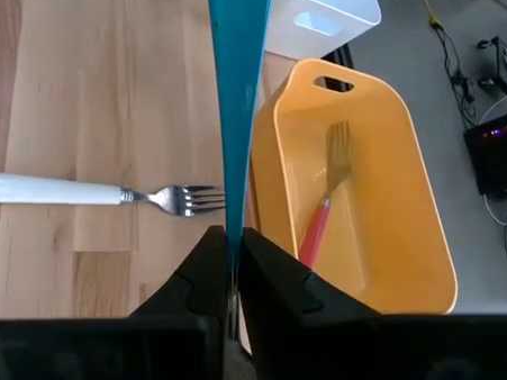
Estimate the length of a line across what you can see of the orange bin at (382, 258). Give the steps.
Physical size ~ 15.5 cm
Edge pixels: (258, 220), (425, 172)
Apparent size = sqrt((425 - 258)**2 + (220 - 172)**2) = 174 px
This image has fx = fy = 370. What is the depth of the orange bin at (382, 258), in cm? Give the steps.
Distance from the camera = focal length * physical size / apparent size = 370 * 15.5 / 174 = 33.0 cm
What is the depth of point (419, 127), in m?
2.22
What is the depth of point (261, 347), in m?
0.08
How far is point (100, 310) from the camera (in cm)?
23.0
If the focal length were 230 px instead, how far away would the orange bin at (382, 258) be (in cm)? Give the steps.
Distance from the camera = focal length * physical size / apparent size = 230 * 15.5 / 174 = 20.5 cm
